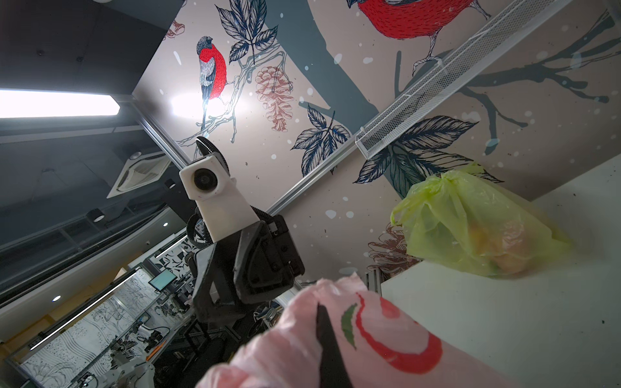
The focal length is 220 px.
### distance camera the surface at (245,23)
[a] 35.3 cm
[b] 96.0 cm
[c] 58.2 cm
[c] 58.2 cm

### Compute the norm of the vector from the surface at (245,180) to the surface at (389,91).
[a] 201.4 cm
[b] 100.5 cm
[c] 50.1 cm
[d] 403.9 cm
[c] 50.1 cm

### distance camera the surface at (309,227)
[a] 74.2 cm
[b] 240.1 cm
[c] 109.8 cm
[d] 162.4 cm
[a] 74.2 cm

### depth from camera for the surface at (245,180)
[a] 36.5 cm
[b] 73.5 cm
[b] 73.5 cm

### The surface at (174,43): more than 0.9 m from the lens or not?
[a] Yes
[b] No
[b] No

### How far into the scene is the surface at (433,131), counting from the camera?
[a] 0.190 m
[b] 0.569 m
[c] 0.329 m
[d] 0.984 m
[b] 0.569 m

